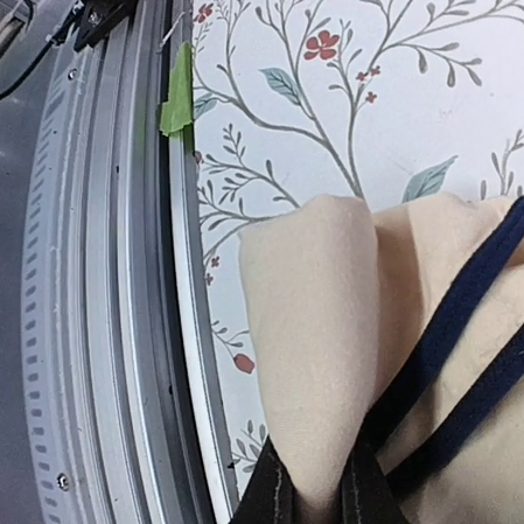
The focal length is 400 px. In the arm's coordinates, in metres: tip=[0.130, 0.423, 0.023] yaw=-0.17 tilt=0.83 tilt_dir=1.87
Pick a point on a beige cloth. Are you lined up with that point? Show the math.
Beige cloth: pixel (346, 284)
Spot straight below the gripper: (317, 444)
Gap right in the picture ≈ 0.016 m
Gap up in the picture ≈ 0.038 m
Picture right, in the arm's axes = (cos(yaw), sin(yaw)) = (cos(-0.17), sin(-0.17)) = (0.986, -0.169)
Picture up, in the arm's axes = (-sin(yaw), cos(yaw)) = (0.169, 0.986)
Move = gap right · picture right + gap up · picture up = 0.016 · (0.986, -0.169) + 0.038 · (0.169, 0.986) = (0.022, 0.035) m
Target = tip + move = (0.130, 0.423) + (0.022, 0.035) = (0.152, 0.458) m
Length of the move = √(0.022² + 0.035²) = 0.041 m
Lined up (within 0.02 m)? 0.041 ≥ 0.02, so no
